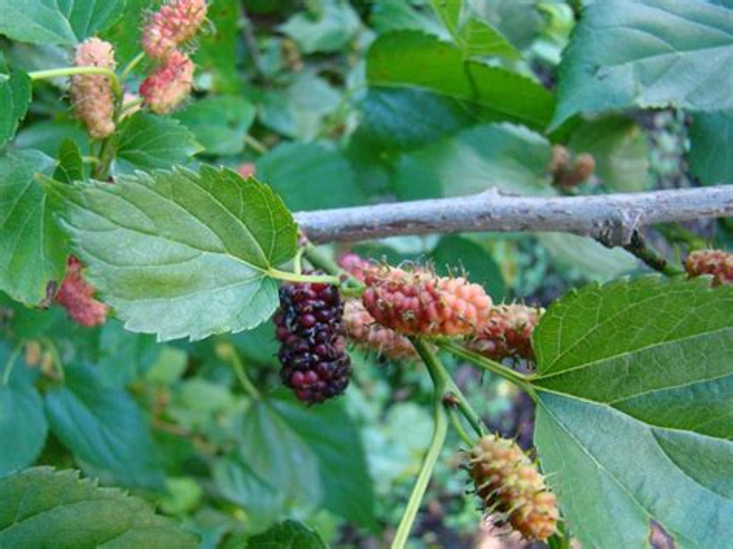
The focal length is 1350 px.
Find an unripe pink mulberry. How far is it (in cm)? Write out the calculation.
Pixel: (424, 302)
Edge pixels: (364, 293), (487, 313)
Size in pixels = sqrt((487 - 364)^2 + (313 - 293)^2) = 125 px
Real size ≈ 2.2 cm
Distance from the camera = focal length * real size / size in pixels = 1350 * 2.2 / 125 = 23.8 cm
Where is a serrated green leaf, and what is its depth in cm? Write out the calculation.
Pixel: (181, 249)
Edge pixels: (67, 228), (283, 262)
Size in pixels = sqrt((283 - 67)^2 + (262 - 228)^2) = 219 px
Real size ≈ 3.9 cm
Distance from the camera = focal length * real size / size in pixels = 1350 * 3.9 / 219 = 24.0 cm
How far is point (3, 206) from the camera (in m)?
0.261
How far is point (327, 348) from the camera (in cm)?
26.1
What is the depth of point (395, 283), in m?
0.245
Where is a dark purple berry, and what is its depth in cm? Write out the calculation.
Pixel: (313, 340)
Edge pixels: (305, 283), (319, 401)
Size in pixels = sqrt((319 - 305)^2 + (401 - 283)^2) = 119 px
Real size ≈ 2.3 cm
Distance from the camera = focal length * real size / size in pixels = 1350 * 2.3 / 119 = 26.1 cm
